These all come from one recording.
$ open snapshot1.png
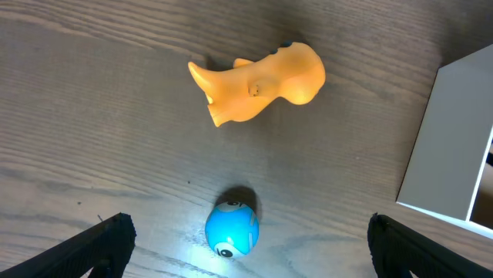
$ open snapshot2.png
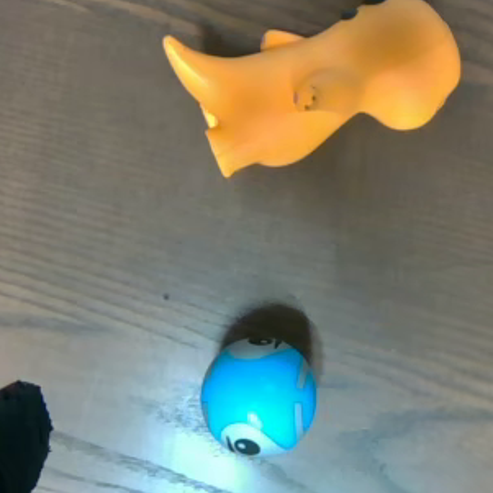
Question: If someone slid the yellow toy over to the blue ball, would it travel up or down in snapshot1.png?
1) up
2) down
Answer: 2

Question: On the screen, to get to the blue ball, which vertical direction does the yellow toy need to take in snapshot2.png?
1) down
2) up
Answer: 1

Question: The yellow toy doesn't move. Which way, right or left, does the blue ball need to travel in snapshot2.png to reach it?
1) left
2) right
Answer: 2

